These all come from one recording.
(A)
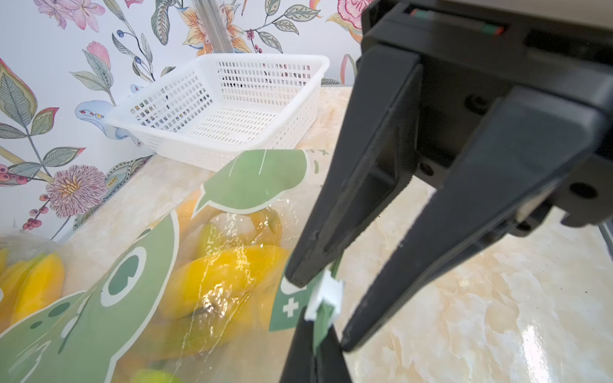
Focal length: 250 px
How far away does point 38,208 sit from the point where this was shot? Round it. 41 centimetres
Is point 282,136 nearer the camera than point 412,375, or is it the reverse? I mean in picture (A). point 412,375
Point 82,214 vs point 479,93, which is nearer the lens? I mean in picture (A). point 479,93
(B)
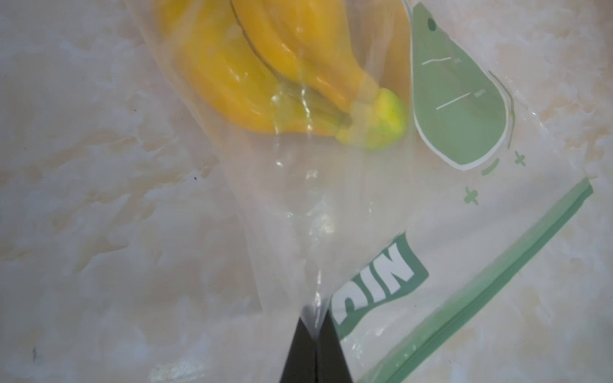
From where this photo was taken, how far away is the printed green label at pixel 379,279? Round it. 16 centimetres
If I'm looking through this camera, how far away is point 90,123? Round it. 16 centimetres
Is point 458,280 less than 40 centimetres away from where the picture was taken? yes
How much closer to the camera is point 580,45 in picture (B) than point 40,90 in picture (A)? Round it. 17 centimetres
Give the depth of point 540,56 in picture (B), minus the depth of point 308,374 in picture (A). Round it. 14 centimetres
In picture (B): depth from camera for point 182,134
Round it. 16 centimetres
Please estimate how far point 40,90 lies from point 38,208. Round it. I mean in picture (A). 17 centimetres
